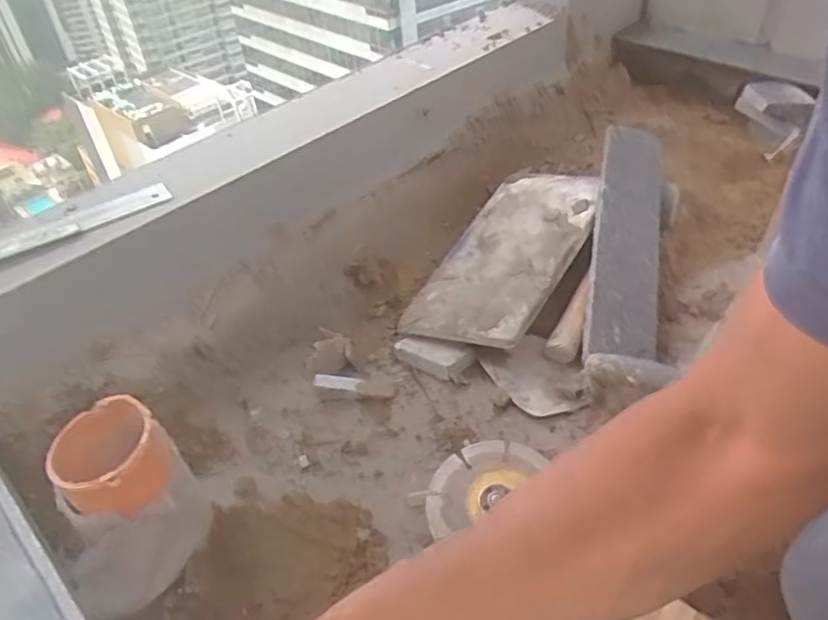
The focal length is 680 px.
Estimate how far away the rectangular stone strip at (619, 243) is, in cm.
82.3
